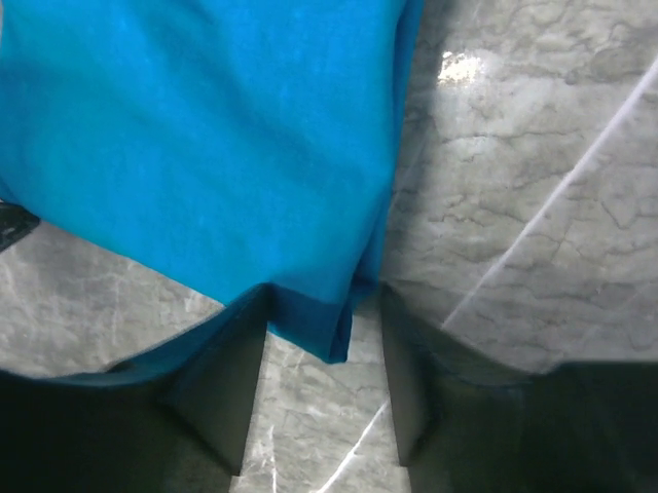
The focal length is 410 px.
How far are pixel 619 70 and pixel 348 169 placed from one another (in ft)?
0.249

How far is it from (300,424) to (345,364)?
47 mm

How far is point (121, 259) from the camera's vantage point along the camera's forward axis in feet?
0.728

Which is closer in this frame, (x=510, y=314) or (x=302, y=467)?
(x=510, y=314)

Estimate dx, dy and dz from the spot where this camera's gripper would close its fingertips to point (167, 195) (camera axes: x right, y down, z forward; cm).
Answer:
(-6.3, -3.8, 1.2)

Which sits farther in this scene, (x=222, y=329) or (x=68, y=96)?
(x=68, y=96)

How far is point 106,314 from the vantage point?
0.243 metres

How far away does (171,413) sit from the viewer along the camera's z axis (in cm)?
6.4

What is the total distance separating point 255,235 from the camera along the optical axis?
14.1cm

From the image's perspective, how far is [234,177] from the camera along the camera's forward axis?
138mm

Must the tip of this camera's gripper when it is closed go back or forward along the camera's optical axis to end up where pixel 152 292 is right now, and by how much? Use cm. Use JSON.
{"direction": "forward", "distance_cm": 6.8}

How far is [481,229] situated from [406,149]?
0.036 m

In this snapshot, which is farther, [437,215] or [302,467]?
[302,467]

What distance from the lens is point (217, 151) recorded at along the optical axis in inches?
5.43

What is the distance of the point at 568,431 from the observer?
33mm

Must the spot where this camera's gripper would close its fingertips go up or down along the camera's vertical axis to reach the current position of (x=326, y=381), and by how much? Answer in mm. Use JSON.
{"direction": "down", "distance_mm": 42}

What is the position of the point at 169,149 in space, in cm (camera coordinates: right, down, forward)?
(-6.4, -3.6, 15.4)

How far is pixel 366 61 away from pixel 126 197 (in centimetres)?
12.2

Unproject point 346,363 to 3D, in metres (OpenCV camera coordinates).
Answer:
(0.004, 0.050, 0.170)

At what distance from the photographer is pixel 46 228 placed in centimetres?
24.8

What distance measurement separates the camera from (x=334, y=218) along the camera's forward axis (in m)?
0.124

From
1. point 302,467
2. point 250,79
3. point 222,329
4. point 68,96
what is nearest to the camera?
point 222,329

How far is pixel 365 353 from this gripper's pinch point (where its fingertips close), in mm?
34

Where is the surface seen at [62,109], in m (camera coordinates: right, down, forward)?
(-0.125, -0.062, 0.182)

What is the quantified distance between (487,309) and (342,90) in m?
0.085

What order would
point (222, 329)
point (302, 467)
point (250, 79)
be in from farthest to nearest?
point (302, 467) → point (250, 79) → point (222, 329)

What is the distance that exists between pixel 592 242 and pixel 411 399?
0.075m
